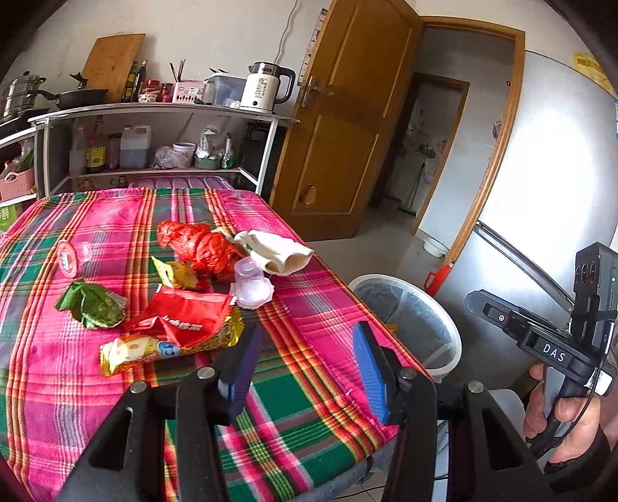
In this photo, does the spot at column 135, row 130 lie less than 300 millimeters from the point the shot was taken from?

No

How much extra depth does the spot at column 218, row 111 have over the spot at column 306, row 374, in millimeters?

Around 589 millimeters, I think.

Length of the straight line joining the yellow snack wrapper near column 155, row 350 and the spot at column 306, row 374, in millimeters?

The distance is about 127 millimeters.

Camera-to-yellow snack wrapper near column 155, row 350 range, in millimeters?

I'd say 142 millimeters.

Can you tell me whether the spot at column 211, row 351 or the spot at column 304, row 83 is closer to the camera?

The spot at column 211, row 351 is closest.

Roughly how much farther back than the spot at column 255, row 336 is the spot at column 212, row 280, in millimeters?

157 millimeters.

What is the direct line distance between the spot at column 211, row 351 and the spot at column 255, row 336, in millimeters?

Around 106 millimeters, point to point.

